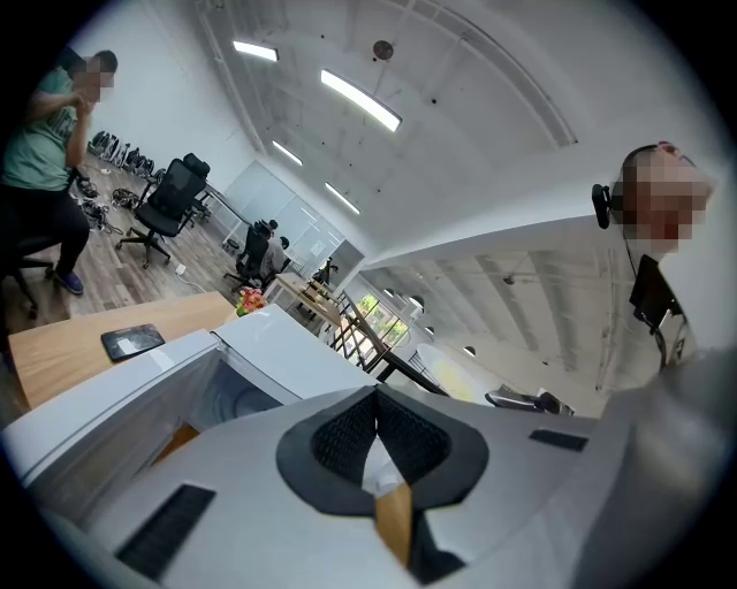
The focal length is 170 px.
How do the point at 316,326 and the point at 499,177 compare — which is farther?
the point at 316,326

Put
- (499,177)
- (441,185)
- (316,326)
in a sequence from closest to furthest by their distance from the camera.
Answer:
(499,177) → (441,185) → (316,326)

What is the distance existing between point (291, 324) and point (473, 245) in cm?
150.2

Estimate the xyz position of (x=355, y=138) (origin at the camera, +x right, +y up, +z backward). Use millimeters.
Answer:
(-333, 3350, -2887)

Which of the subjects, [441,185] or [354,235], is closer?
[441,185]

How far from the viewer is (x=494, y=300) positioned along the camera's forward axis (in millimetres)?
3735

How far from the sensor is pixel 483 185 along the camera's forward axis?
6.591 ft

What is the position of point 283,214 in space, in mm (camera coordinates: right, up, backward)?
(-2578, 2477, -4549)

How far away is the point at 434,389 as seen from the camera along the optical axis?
56.10 inches

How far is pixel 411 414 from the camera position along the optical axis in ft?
0.237

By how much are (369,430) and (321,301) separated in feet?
8.000

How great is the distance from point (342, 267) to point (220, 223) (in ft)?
11.990

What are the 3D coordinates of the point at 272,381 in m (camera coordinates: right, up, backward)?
(-0.143, -0.121, -0.219)

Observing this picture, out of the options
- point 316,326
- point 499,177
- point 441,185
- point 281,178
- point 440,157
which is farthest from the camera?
point 281,178

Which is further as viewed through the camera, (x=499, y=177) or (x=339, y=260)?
(x=339, y=260)

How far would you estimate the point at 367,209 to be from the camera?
15.954 feet

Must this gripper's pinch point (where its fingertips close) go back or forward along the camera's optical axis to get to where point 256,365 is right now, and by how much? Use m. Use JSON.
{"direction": "forward", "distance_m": 0.104}

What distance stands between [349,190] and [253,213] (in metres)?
2.869

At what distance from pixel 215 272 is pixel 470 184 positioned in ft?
13.530

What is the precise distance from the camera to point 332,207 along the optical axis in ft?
16.176

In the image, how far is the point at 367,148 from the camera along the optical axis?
2.962 meters

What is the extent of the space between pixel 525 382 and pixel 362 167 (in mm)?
7231

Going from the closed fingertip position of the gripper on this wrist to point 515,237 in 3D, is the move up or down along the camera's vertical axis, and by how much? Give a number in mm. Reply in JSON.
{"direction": "up", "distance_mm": 455}

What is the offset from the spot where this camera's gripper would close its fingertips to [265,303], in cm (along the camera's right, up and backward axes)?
(-41.7, 3.4, -50.5)

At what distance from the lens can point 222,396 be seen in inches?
11.40

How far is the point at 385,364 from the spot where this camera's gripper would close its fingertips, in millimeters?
1345

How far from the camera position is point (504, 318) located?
384.7cm
